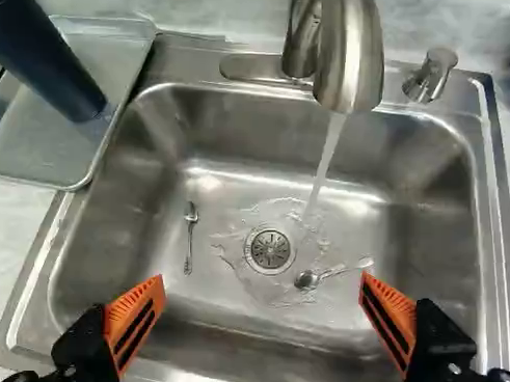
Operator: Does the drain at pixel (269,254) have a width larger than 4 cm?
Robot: yep
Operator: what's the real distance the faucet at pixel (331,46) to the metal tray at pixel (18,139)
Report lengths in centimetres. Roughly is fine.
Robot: 47
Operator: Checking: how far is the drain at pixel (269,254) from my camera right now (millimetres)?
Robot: 547
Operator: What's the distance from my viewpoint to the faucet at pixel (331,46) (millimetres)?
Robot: 175
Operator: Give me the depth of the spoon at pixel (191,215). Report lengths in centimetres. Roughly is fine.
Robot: 56
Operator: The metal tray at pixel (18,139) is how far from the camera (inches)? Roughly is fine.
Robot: 15
